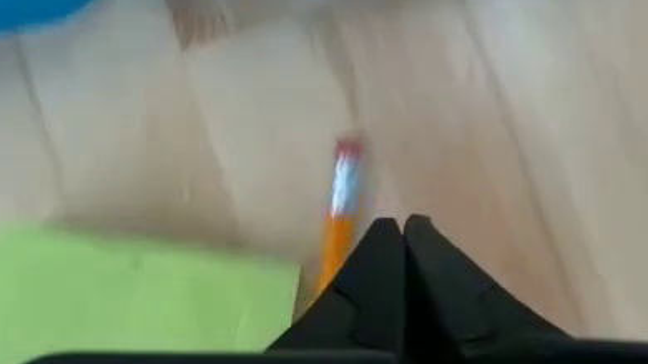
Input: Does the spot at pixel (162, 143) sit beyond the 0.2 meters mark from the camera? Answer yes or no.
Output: no
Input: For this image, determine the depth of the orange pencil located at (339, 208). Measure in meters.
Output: 0.147
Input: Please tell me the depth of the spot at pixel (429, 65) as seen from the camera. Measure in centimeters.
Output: 14.6
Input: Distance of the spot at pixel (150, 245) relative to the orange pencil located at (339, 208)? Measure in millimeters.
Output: 52
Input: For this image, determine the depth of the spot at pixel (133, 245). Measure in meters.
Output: 0.147
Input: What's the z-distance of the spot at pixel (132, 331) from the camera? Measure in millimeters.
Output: 141
